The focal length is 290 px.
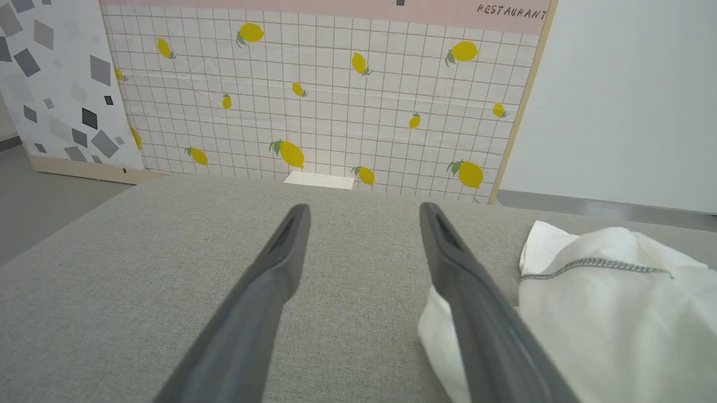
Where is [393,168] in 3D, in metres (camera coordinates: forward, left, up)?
(0.961, -0.113, 0.113)

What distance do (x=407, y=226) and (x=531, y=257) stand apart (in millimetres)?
144

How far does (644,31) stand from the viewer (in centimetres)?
83.4

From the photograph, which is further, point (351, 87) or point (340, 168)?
point (340, 168)

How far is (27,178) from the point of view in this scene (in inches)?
43.41

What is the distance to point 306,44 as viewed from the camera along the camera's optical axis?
0.801 metres

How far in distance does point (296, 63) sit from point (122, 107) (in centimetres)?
63.6

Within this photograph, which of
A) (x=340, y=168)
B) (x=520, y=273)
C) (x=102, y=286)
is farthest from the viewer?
(x=340, y=168)

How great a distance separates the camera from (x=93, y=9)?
785 millimetres

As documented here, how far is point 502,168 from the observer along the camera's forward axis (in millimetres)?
914

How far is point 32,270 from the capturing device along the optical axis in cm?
26.9

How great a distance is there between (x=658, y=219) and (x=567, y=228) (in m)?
1.191

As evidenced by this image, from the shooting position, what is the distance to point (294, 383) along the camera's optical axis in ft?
0.643

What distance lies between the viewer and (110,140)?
1.005 meters

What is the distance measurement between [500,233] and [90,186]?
142.4 centimetres

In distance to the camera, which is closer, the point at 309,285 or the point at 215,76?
the point at 309,285

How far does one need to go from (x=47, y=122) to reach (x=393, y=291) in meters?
1.433

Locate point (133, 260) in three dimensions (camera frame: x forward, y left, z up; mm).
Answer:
(287, 231, -60)

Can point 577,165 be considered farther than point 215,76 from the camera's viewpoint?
Yes

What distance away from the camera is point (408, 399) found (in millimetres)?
193

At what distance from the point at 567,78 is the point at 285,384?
1.170 meters

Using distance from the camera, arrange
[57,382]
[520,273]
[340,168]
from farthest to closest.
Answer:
[340,168] > [520,273] > [57,382]

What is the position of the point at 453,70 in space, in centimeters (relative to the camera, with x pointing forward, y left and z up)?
(79.9, -26.5, 36.8)
